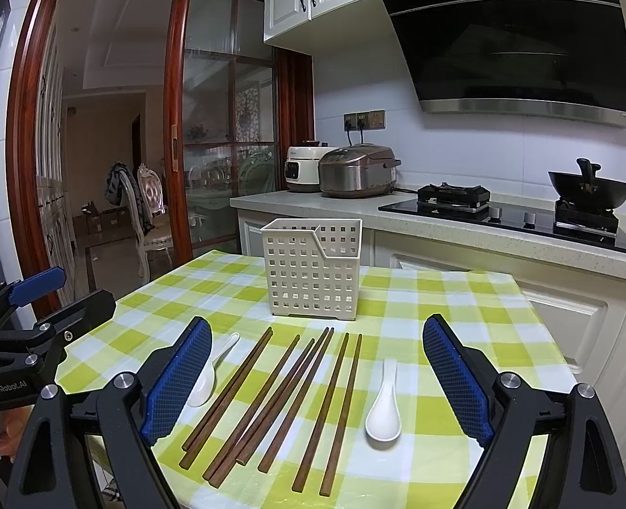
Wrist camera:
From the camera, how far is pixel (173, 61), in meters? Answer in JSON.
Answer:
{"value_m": 1.058}
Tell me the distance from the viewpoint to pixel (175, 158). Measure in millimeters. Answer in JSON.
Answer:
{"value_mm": 1213}
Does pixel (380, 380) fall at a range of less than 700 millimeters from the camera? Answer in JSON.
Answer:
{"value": true}
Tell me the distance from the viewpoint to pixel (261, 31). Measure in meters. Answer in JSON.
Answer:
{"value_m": 1.362}
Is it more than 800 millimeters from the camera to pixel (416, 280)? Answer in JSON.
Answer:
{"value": false}
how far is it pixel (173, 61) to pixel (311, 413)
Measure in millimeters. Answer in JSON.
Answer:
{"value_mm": 1483}
